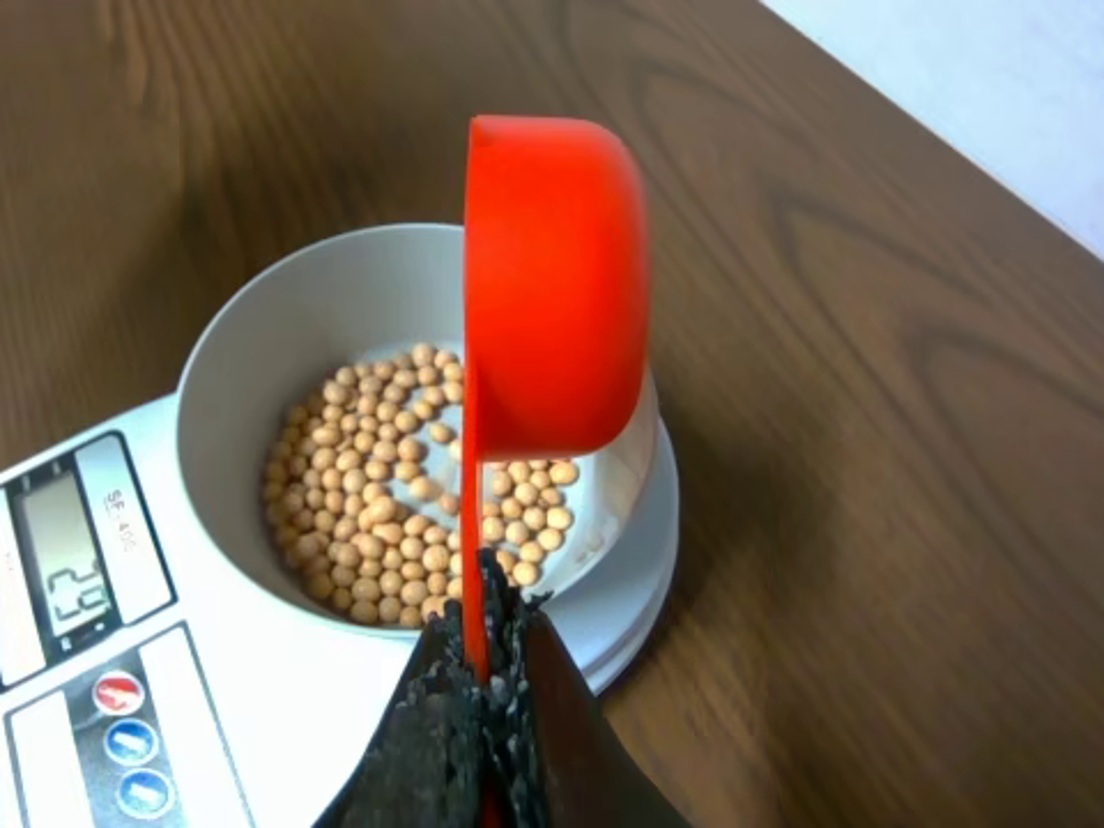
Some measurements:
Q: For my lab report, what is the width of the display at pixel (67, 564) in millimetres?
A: 19 millimetres
